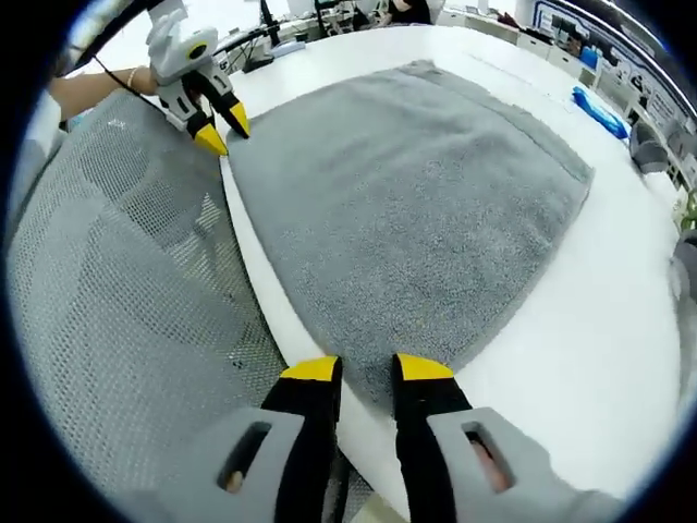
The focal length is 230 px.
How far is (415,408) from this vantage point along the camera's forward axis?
62mm

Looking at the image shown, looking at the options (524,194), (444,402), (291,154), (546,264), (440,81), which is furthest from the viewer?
(440,81)

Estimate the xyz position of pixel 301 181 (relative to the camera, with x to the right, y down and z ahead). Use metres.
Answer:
(-0.052, -0.064, 0.191)

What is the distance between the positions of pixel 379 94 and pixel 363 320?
0.274 meters

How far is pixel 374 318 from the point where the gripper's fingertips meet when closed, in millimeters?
19

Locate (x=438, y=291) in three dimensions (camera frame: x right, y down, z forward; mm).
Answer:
(49, 23, 137)

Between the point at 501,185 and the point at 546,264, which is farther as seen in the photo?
the point at 501,185

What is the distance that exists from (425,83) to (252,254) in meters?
0.322

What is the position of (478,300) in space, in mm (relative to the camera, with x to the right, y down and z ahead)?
(76, 29, 132)

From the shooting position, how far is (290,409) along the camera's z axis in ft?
0.208

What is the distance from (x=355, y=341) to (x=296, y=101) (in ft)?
1.032

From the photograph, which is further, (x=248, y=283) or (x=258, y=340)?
(x=248, y=283)

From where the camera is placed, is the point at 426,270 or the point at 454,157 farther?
the point at 454,157

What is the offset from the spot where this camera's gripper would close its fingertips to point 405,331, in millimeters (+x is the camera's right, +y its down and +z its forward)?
(16, -9, 2)

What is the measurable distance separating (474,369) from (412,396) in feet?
0.228

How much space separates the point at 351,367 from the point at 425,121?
239mm

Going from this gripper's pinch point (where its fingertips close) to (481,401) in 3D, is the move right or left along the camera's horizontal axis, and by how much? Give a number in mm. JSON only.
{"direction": "right", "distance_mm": 62}

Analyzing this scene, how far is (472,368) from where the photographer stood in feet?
0.376

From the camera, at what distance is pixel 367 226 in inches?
6.42

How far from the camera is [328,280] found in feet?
0.489

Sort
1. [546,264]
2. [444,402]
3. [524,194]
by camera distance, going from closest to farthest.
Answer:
1. [444,402]
2. [546,264]
3. [524,194]

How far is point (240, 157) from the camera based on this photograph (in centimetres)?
22.4

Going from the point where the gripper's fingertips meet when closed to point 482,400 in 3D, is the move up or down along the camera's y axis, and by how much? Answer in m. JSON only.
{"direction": "down", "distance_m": 0.033}

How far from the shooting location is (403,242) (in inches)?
6.08

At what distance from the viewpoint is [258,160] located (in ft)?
0.702

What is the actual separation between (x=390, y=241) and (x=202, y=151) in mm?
271

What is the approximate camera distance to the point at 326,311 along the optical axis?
5.53 inches
